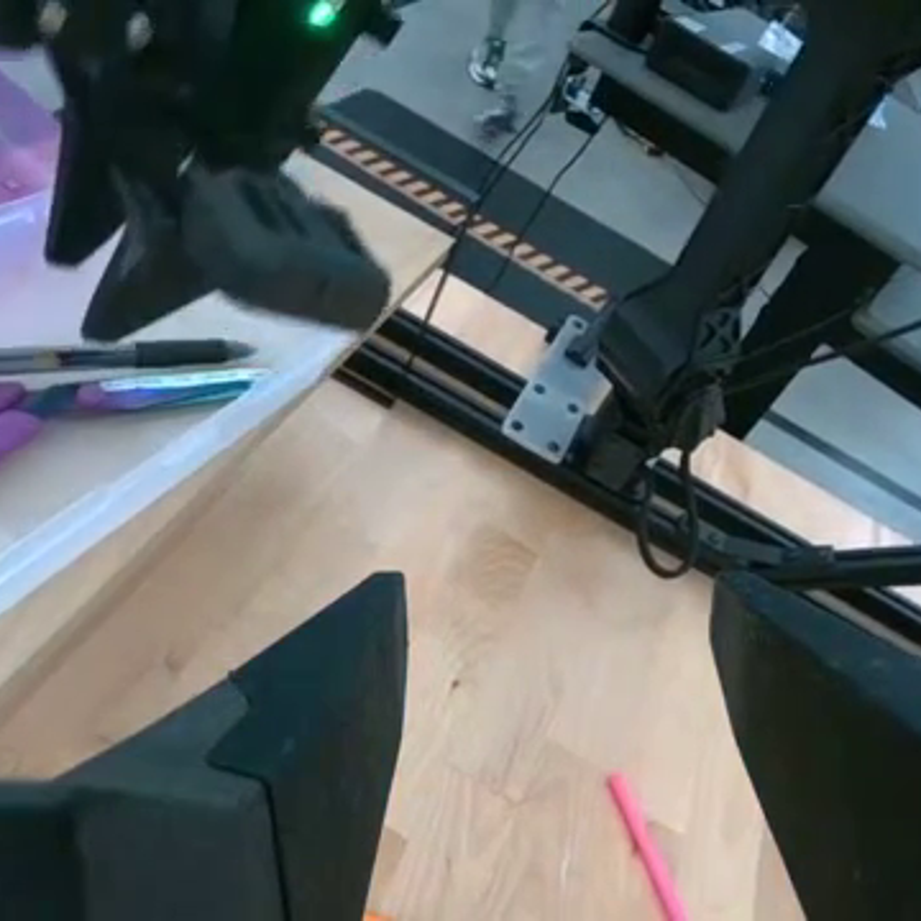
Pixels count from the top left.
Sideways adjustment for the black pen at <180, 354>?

Left: 13.6 cm.

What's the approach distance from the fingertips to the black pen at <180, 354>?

23.3 cm.

